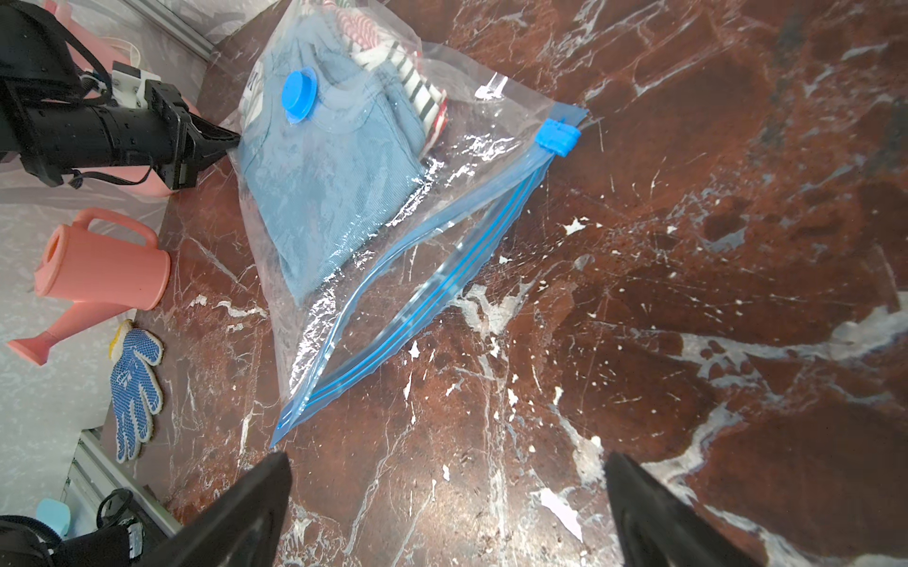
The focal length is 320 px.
1. whats the distance gripper tips -> the zip slider
Tell me briefly.
187 millimetres in a straight line.
